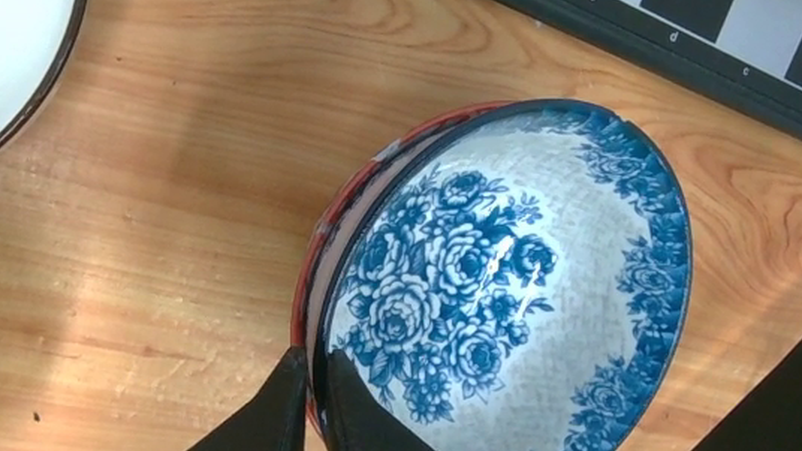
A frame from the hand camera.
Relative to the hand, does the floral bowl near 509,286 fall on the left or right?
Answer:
Right
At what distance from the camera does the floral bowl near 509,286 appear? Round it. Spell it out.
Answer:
Nineteen centimetres
